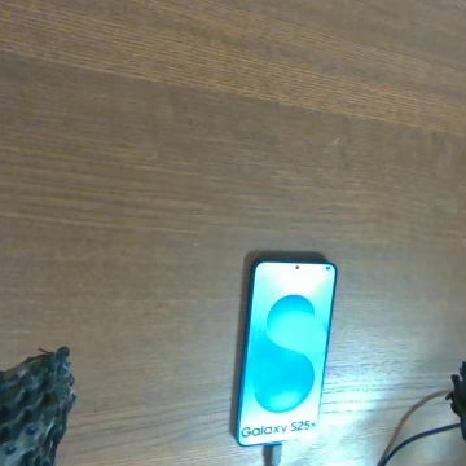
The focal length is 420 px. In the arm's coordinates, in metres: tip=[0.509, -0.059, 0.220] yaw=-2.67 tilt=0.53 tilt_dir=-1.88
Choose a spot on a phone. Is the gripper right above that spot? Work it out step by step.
Phone: at (291, 285)
Going straight down, the gripper lands at: (149, 253)
Gap right in the image ~ 0.111 m
Gap up in the image ~ -0.030 m
Image right, in the arm's axes = (cos(yaw), sin(yaw)) = (cos(-2.67), sin(-2.67)) = (-0.891, -0.454)
Image up, in the arm's axes = (-sin(yaw), cos(yaw)) = (0.454, -0.891)
Move = gap right * image right + gap up * image up = 0.111 * (-0.891, -0.454) + (-0.030) * (0.454, -0.891) = (-0.113, -0.024) m
Target = tip + move = (0.509, -0.059) + (-0.113, -0.024) = (0.396, -0.083) m
Length of the move = sqrt((-0.113)**2 + (-0.024)**2) = 0.116 m
Lined up (within 0.02 m)? 0.116 >= 0.02, so no
